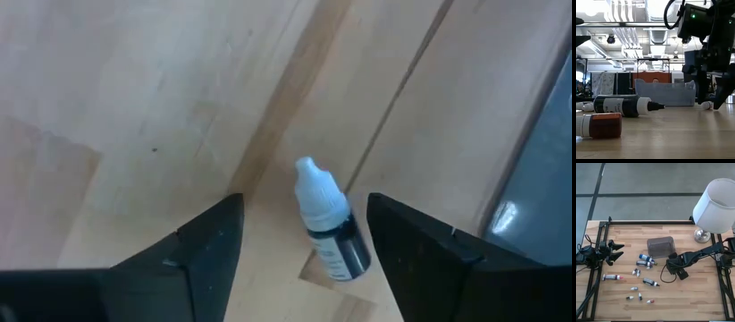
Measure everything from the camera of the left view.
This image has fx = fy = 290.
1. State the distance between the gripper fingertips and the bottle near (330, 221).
1.0 cm
